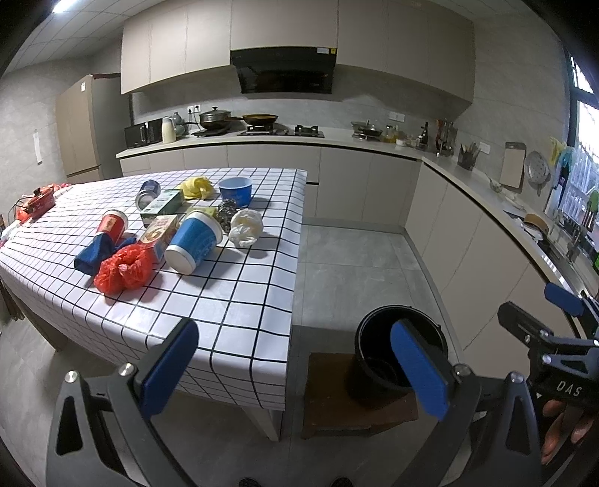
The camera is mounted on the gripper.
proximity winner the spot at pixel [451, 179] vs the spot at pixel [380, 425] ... the spot at pixel [380, 425]
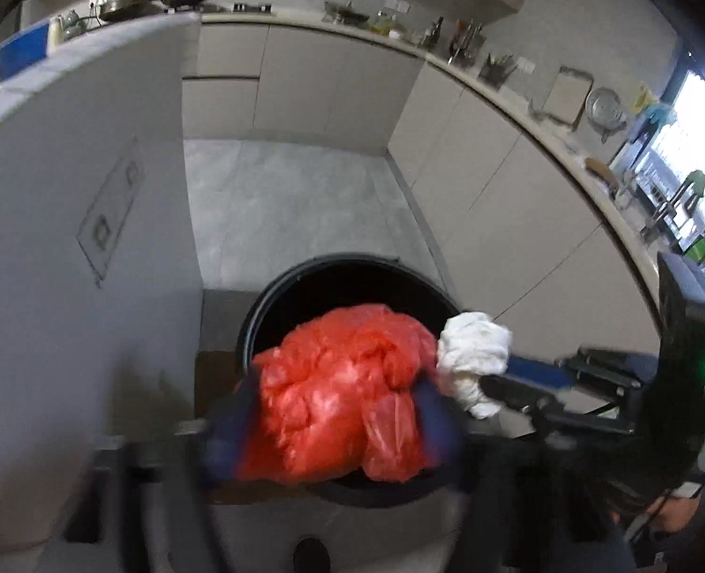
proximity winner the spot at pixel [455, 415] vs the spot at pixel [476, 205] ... the spot at pixel [455, 415]
